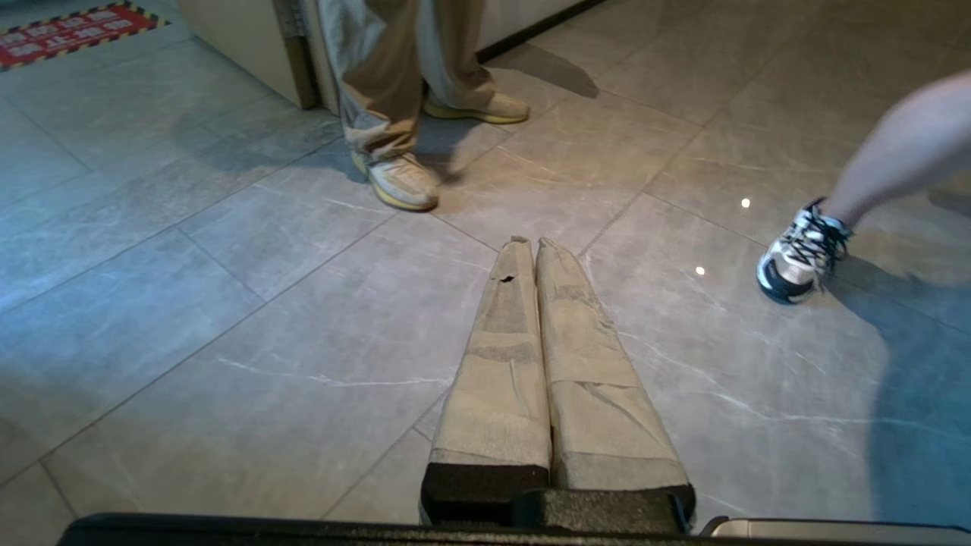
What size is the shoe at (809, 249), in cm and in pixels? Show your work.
Actual size ~ 19.9 cm
Opposite edges: (769, 297), (835, 219)
Apparent size = sqrt((835 - 769)**2 + (297 - 219)**2) = 102 px
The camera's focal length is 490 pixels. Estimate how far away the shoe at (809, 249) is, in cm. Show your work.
Distance = focal length * actual size / apparent size = 490 * 19.9 / 102 = 95.6 cm
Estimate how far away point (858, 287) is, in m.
1.04
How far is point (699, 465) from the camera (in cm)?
77.0
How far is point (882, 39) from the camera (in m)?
1.97
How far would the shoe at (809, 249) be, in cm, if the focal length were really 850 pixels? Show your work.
Distance = focal length * actual size / apparent size = 850 * 19.9 / 102 = 165.8 cm
